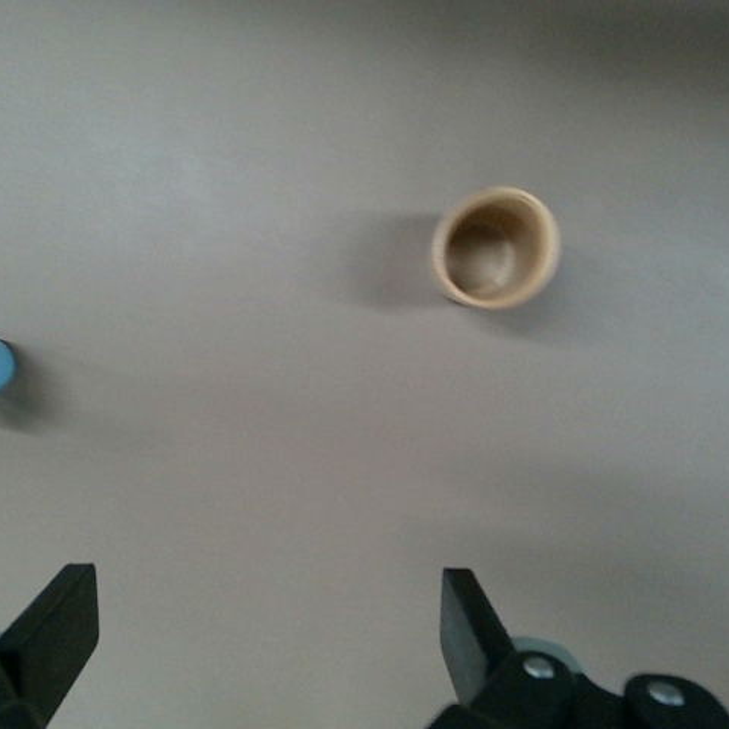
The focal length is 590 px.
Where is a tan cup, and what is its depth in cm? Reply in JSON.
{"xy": [497, 243], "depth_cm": 50.5}
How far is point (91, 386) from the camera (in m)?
0.584
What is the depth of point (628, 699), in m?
0.097
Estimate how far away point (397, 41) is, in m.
0.509
